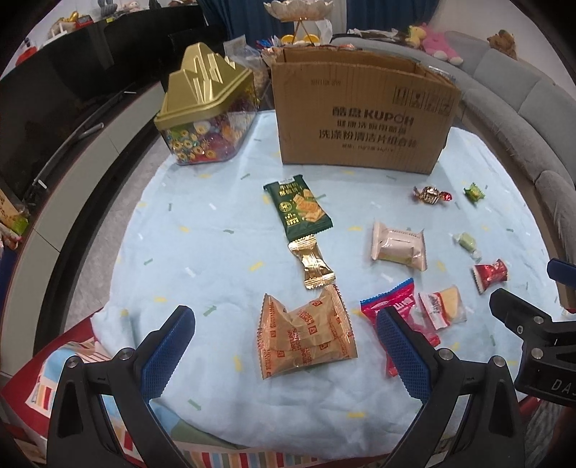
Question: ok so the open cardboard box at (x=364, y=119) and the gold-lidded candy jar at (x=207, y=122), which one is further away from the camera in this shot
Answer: The gold-lidded candy jar.

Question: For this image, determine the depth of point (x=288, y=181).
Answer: ~268 millimeters.

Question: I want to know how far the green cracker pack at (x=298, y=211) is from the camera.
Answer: ~243 millimeters.

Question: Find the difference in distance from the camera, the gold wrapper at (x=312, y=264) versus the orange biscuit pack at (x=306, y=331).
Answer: ~58 millimeters.

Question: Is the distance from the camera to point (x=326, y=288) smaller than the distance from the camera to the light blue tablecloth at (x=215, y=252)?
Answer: Yes.

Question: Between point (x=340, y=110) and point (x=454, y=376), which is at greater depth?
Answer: Point (x=340, y=110).

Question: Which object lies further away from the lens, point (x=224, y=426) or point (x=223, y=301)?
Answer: Point (x=223, y=301).

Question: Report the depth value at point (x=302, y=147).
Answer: ~272 millimeters.

